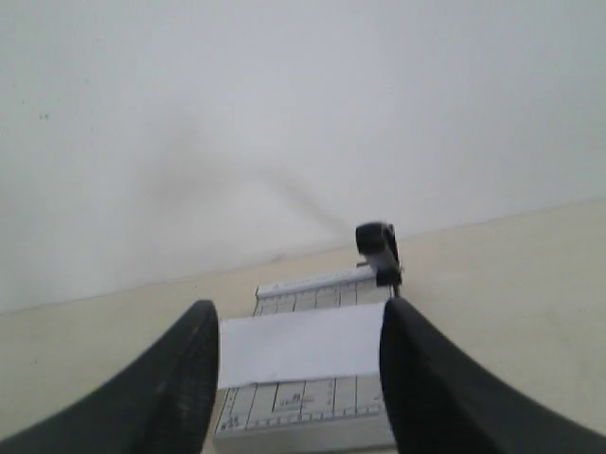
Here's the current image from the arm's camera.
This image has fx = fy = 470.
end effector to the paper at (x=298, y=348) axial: 0.318 metres
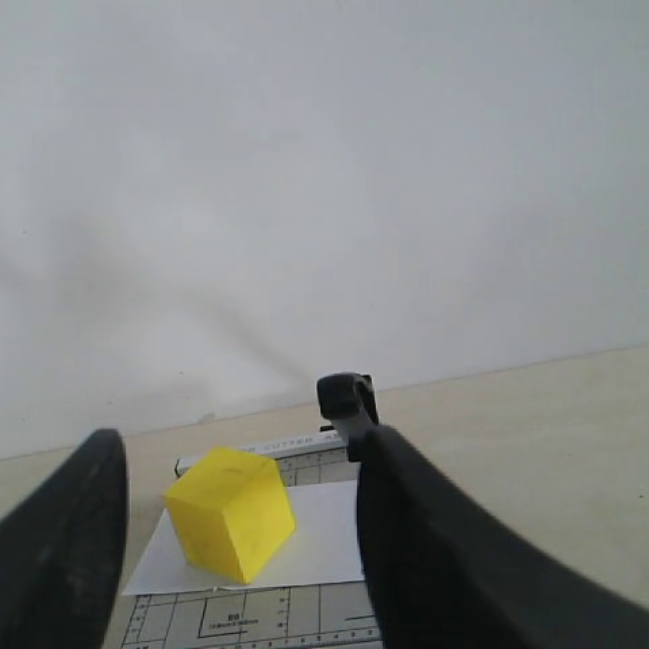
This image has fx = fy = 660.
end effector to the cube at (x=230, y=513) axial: 0.264 metres
